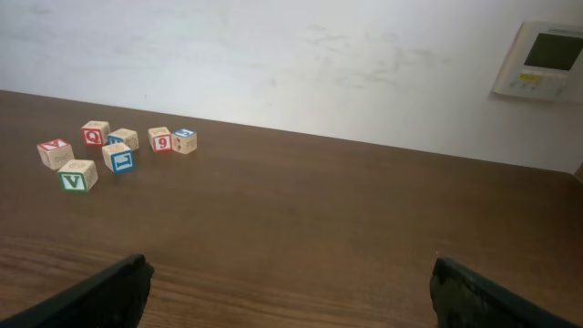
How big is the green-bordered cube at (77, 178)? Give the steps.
Real span: about 4.1 cm
Endpoints: (77, 159), (77, 191)
Apparent span = 191 - 159 = 32 px
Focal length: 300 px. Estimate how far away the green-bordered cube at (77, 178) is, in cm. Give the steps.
Distance from the camera = focal length * real span / apparent span = 300 * 4.1 / 32 = 38.4 cm
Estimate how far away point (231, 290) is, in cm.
28.3
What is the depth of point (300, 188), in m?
0.451
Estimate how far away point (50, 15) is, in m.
0.562
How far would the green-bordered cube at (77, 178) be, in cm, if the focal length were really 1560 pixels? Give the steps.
Distance from the camera = focal length * real span / apparent span = 1560 * 4.1 / 32 = 199.9 cm
